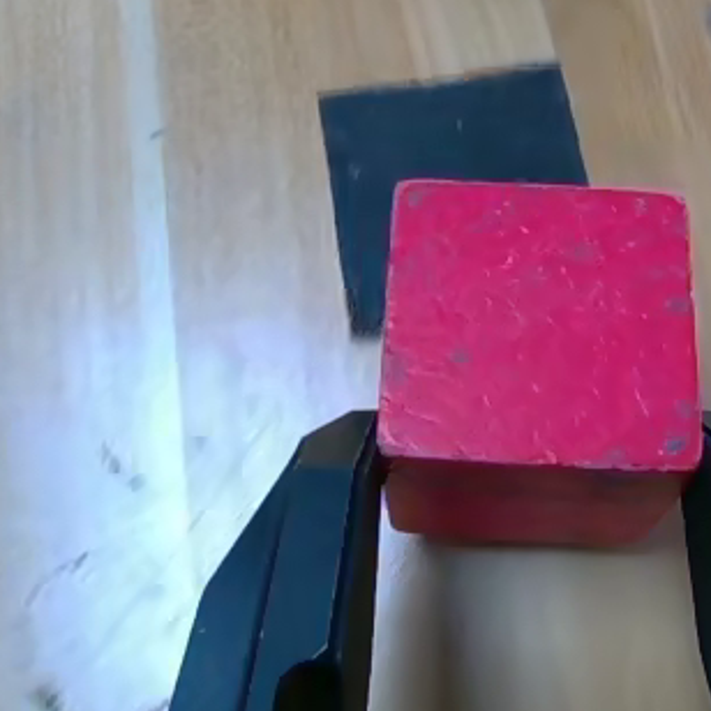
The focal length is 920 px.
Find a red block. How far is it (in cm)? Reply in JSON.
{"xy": [539, 412], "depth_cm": 11.1}
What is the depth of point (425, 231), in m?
0.120
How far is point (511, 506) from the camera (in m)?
0.124
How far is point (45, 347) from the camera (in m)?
0.166
